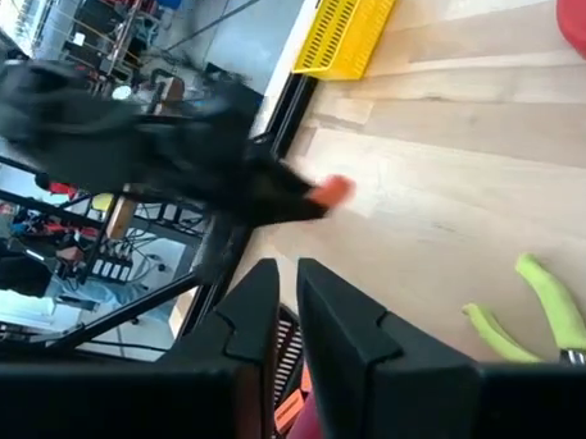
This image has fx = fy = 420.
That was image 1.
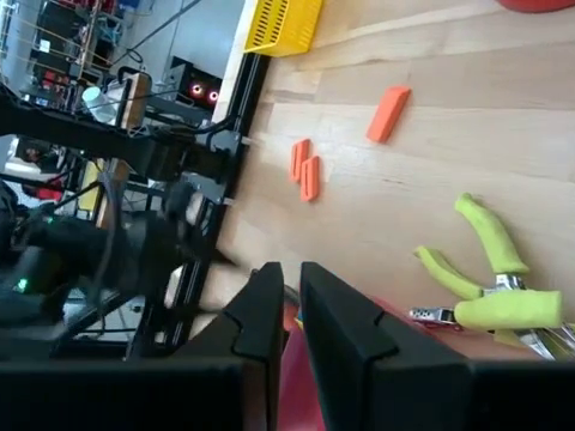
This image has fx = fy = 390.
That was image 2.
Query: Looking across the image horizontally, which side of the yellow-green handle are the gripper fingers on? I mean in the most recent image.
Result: Left
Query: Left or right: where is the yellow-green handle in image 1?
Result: Right
